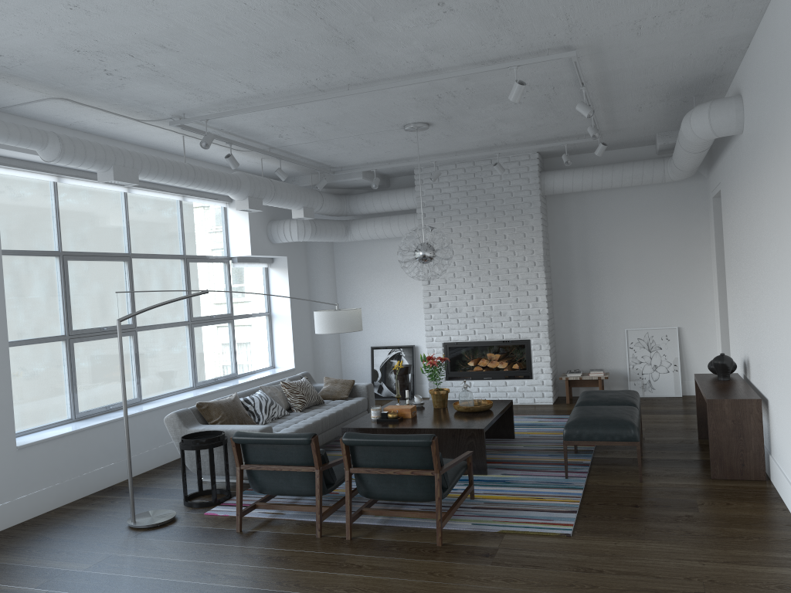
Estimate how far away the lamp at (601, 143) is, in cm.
736.6
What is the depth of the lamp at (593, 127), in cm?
646.8
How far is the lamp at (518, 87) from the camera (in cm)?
485.5
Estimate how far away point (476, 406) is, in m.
6.555
